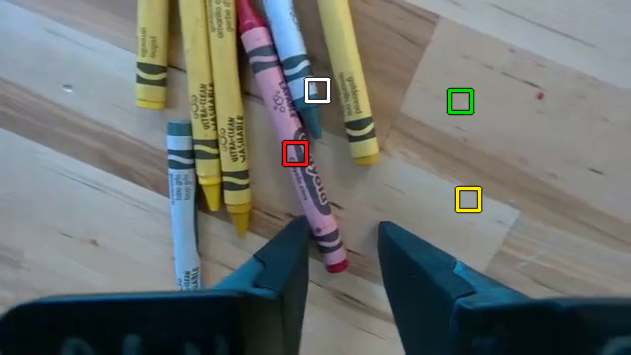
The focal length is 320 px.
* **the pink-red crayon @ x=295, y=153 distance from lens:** 100 mm
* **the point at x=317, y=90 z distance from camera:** 99 mm
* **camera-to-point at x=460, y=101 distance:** 95 mm
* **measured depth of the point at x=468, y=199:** 102 mm
